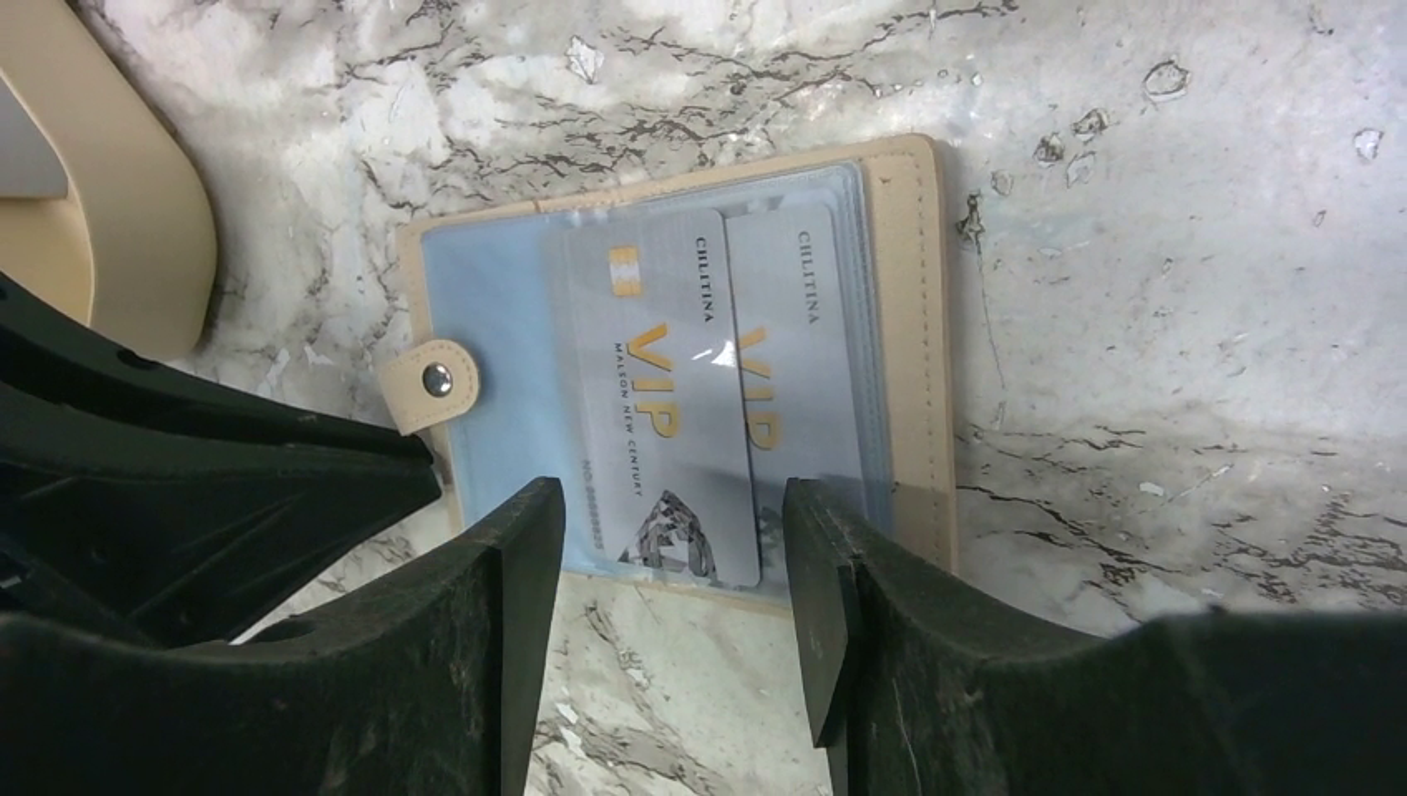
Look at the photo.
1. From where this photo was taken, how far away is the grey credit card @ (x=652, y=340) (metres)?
Around 0.170 metres.
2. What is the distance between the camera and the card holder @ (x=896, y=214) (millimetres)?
Looks like 135 millimetres.
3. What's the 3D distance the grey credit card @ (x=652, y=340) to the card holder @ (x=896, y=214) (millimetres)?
About 64 millimetres, straight-line.
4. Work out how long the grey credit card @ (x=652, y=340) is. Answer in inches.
Best guess, 3.4 inches.
